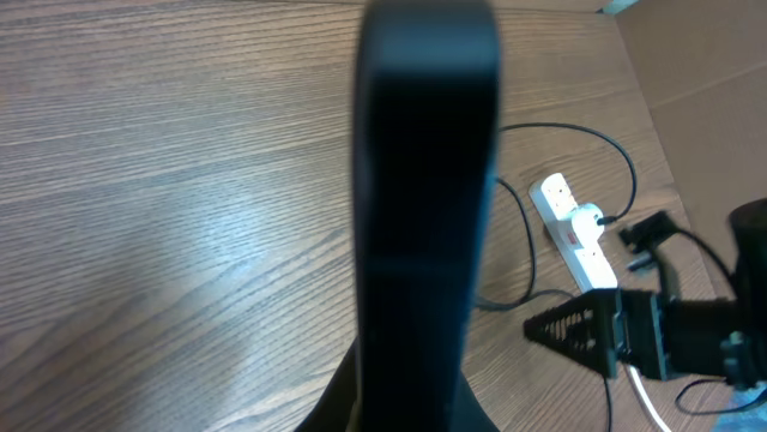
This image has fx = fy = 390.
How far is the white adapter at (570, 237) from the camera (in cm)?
52.6
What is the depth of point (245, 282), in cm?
34.7
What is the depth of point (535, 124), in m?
0.601
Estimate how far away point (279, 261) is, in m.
0.366
